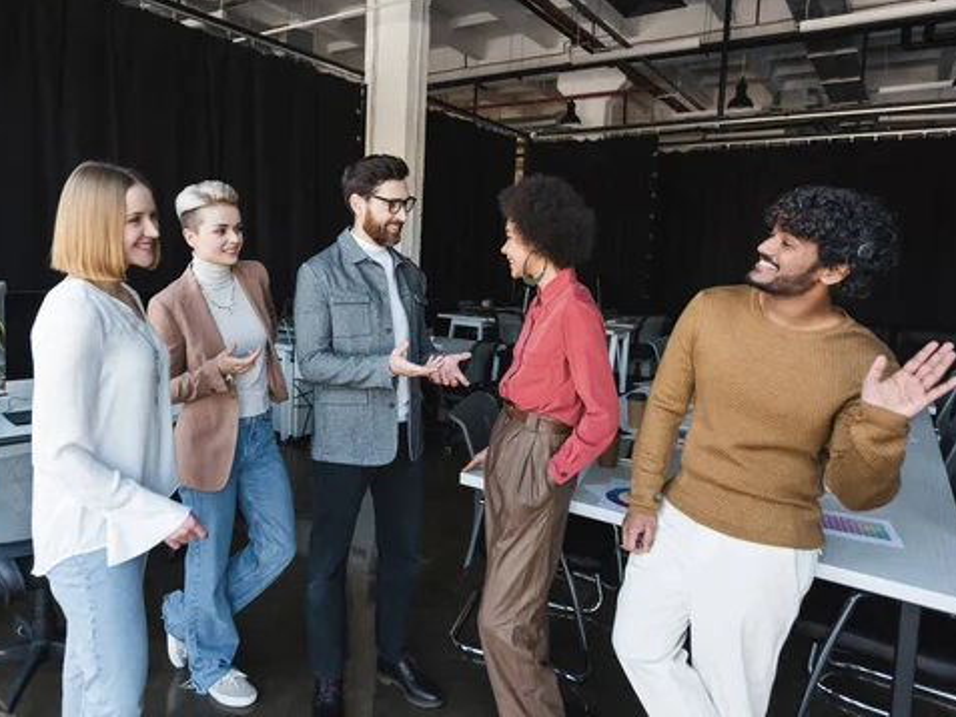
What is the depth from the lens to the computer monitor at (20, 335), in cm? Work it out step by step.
Edge pixels: (25, 290), (25, 379)
Actual span parallel to the image plane ≈ 38.3 cm
Apparent span = 379 − 290 = 89 px
Focal length ≈ 670 px
Depth = focal length × actual span ÷ apparent span = 670 × 38.3 ÷ 89 = 288.3 cm
